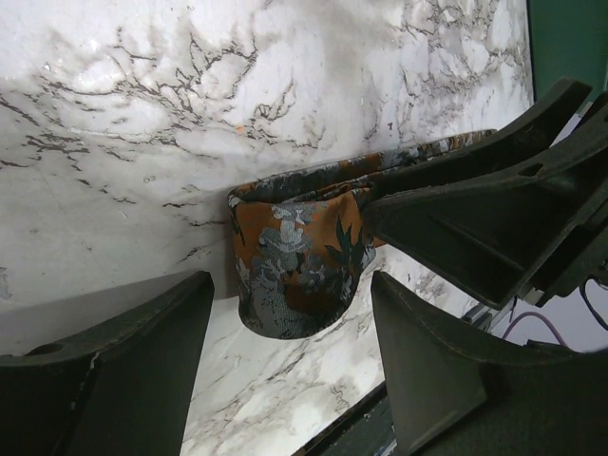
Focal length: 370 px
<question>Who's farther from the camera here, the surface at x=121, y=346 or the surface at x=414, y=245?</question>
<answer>surface at x=414, y=245</answer>
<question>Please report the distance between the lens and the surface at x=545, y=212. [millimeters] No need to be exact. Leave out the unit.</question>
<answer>160</answer>
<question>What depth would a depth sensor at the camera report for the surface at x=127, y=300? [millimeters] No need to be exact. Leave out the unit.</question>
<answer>129</answer>
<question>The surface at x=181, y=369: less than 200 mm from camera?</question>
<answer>Yes</answer>
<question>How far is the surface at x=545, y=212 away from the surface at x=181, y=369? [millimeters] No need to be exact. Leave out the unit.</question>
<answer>157</answer>
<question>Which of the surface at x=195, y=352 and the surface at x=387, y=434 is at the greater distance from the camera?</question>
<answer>surface at x=387, y=434</answer>
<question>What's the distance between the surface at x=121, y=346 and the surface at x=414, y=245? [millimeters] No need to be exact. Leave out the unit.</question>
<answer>140</answer>
